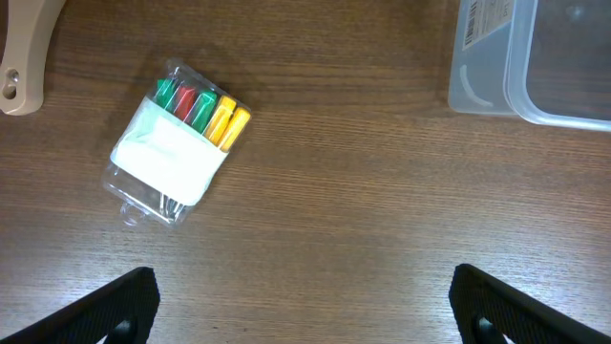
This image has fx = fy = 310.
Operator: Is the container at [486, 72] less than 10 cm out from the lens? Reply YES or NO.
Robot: NO
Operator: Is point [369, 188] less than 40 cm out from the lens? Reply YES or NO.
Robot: YES
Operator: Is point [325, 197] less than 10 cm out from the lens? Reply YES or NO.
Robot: NO
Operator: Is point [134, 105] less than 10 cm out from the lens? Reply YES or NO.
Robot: NO
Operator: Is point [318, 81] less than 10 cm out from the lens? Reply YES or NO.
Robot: NO
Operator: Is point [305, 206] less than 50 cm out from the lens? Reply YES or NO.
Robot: YES
